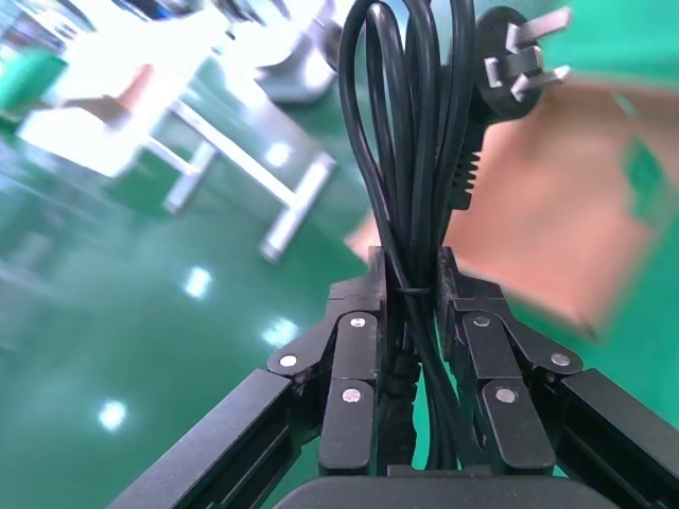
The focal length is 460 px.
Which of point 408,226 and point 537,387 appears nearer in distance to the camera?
point 537,387

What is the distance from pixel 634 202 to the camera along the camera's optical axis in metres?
0.394

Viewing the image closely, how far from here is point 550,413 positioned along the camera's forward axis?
101mm

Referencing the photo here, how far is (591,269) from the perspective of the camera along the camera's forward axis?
39.0cm

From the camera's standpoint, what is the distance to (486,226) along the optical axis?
46.9cm

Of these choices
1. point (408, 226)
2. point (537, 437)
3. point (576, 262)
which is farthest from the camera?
point (576, 262)

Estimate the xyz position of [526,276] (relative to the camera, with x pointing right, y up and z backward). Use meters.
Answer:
(0.177, -0.021, -0.421)

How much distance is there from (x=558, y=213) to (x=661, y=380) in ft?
0.567

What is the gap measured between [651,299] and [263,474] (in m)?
0.378

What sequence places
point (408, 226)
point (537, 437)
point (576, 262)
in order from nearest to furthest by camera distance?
point (537, 437) < point (408, 226) < point (576, 262)

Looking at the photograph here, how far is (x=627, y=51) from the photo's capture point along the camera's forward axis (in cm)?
46.1

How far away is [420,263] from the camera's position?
0.487 ft

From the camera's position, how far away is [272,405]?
0.096 meters

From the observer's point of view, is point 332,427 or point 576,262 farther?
point 576,262

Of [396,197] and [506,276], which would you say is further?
[506,276]

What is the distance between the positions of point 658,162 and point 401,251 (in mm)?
375

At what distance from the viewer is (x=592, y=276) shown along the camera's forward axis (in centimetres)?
38.8

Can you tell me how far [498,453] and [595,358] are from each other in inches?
13.51

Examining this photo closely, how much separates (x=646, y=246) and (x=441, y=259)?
32.4 centimetres

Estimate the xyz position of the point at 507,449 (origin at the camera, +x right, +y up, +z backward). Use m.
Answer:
(0.030, -0.035, -0.080)

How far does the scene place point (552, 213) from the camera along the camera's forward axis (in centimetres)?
43.3

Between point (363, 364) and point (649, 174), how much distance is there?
41.7 centimetres

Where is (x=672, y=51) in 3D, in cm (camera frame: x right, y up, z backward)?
(33.6, 20.6, -43.4)
